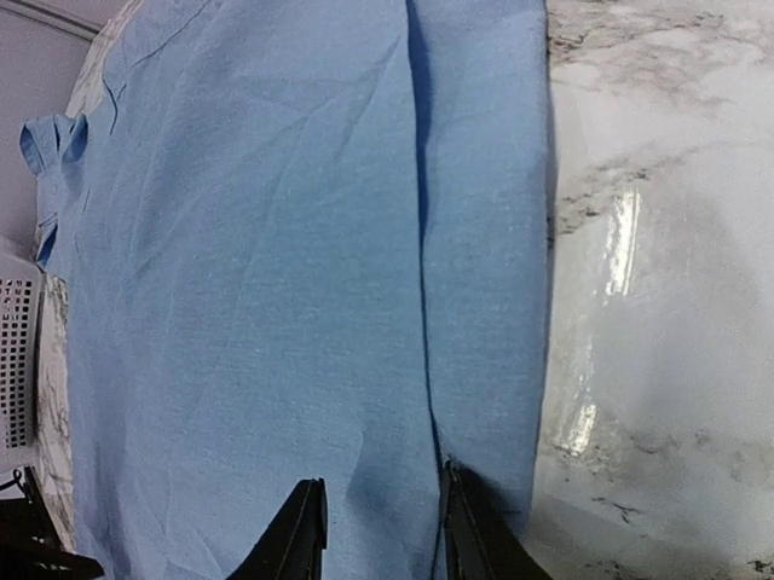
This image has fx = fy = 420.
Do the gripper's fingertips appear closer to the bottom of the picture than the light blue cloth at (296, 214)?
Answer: yes
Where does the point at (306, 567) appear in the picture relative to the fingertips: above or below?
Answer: below
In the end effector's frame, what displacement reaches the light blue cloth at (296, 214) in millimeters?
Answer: 27 left, 51 up, 68 forward
